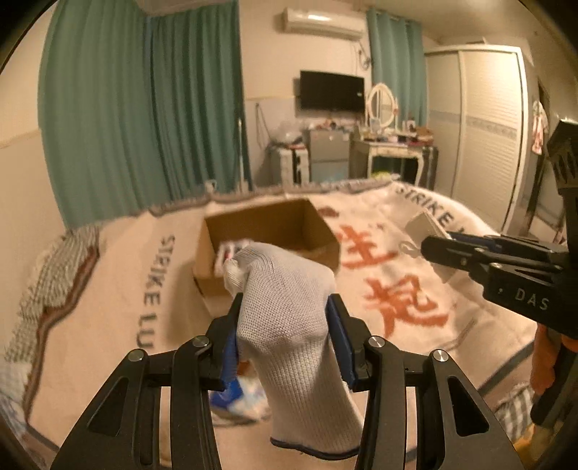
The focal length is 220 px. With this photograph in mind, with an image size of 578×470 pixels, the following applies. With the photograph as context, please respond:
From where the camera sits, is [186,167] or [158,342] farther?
[186,167]

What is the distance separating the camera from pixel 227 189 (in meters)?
2.29

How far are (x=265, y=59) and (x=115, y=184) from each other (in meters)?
1.79

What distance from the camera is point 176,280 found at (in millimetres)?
425

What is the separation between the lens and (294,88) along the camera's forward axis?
6.062 ft

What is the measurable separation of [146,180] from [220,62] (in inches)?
53.63

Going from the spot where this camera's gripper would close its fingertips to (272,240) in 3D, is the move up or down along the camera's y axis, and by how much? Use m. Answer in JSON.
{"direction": "up", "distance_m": 0.039}

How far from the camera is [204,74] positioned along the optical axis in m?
1.62

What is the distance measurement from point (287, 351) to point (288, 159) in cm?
188.0

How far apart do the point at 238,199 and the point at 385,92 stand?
2321mm

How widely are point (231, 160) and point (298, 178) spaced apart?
774 mm

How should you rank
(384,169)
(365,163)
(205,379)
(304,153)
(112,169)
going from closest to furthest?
1. (205,379)
2. (112,169)
3. (304,153)
4. (365,163)
5. (384,169)

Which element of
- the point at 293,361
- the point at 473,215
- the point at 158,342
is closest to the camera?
the point at 293,361

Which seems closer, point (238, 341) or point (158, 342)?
point (238, 341)

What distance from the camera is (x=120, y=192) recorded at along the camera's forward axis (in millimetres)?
1147

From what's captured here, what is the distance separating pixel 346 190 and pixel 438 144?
7.716ft

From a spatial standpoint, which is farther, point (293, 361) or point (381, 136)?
point (381, 136)

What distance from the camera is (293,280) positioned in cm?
11.5

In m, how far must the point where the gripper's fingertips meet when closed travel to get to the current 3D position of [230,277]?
0.04

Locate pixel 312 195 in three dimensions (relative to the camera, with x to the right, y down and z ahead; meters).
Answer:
(0.087, -0.153, 0.714)

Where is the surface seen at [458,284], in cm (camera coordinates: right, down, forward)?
(34.3, 8.3, 33.8)

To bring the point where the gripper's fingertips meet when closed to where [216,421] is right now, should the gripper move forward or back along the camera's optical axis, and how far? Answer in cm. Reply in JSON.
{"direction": "forward", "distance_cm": 7.2}

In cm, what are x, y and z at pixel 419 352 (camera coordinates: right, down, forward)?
(19.3, 15.8, 25.0)

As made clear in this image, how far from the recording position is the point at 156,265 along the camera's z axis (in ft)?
1.50

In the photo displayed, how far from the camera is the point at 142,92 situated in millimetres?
1358

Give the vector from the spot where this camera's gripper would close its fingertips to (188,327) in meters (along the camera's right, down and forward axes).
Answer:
(-0.167, 0.111, 0.206)

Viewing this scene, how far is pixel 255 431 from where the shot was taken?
0.19 metres
